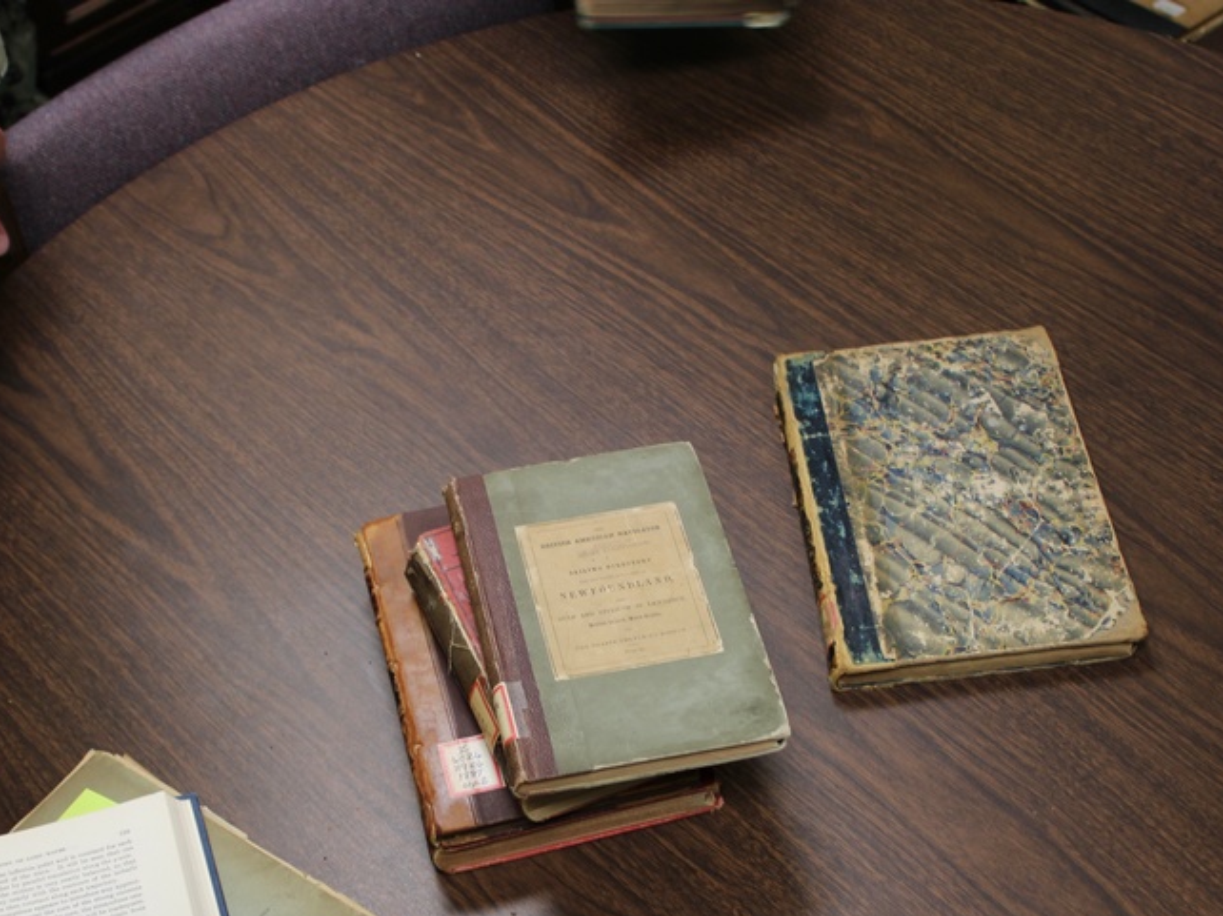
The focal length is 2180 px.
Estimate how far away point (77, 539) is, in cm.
127.3
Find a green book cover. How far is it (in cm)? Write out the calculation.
Location: (614, 619)
Opposite edges: (538, 463), (686, 768)
Apparent span = sqrt((686 - 538)**2 + (768 - 463)**2) = 339 px
True span ~ 17.5 cm
Distance from the camera = focal length * true span / apparent span = 2180 * 17.5 / 339 = 112.5 cm
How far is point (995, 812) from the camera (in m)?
1.134
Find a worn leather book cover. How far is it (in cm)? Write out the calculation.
Location: (951, 511)
Opposite edges: (841, 351), (1058, 663)
Apparent span = sqrt((1058 - 841)**2 + (663 - 351)**2) = 380 px
True span ~ 21.3 cm
Distance from the camera = focal length * true span / apparent span = 2180 * 21.3 / 380 = 122.2 cm
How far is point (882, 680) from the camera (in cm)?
118.3
